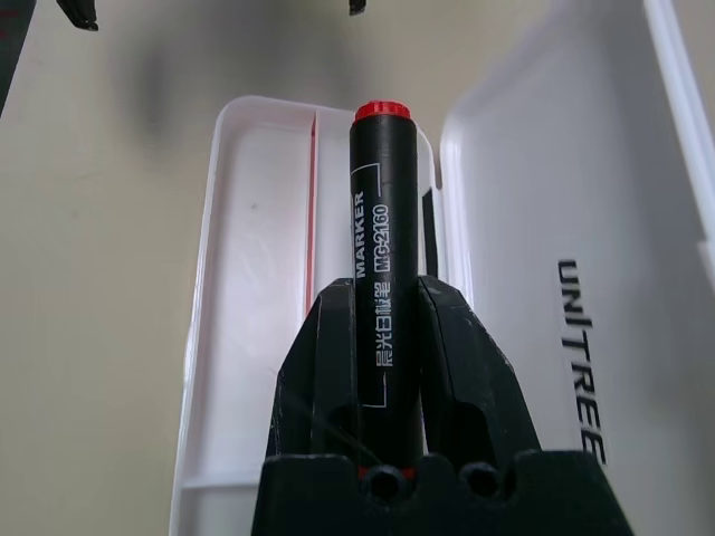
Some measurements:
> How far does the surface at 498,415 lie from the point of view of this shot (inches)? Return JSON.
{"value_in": 2.9}
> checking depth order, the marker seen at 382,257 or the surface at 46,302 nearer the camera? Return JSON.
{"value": "marker seen at 382,257"}
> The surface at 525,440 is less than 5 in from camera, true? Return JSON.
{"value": true}
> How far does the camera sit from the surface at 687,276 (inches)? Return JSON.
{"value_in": 3.5}
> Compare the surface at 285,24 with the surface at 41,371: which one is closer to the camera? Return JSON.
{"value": "surface at 41,371"}
